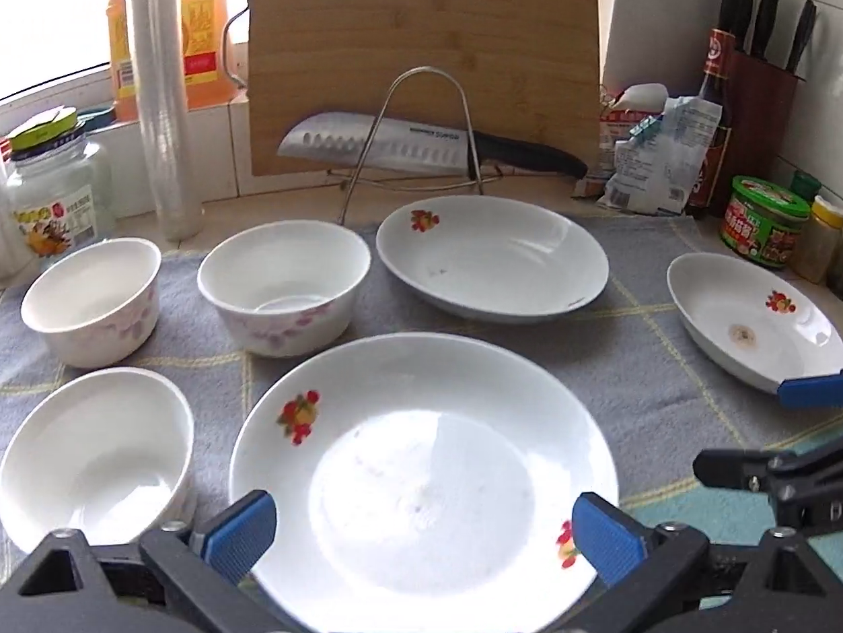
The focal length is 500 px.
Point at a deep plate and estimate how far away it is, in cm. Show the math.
Pixel: (492, 263)
Opposite edges: (375, 243), (608, 274)
Size in the image = sqrt((608 - 375)^2 + (274 - 243)^2) = 235 px
Real size: about 17.7 cm
Distance from the camera = focal length * real size / size in the image = 500 * 17.7 / 235 = 37.7 cm
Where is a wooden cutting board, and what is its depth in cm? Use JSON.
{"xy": [424, 48], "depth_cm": 38.9}
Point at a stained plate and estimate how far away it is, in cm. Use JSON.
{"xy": [757, 324], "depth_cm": 37.9}
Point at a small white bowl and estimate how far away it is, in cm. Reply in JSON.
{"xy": [95, 458], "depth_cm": 22.2}
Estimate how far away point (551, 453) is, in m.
0.253
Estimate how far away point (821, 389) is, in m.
0.219
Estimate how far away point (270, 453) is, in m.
0.235
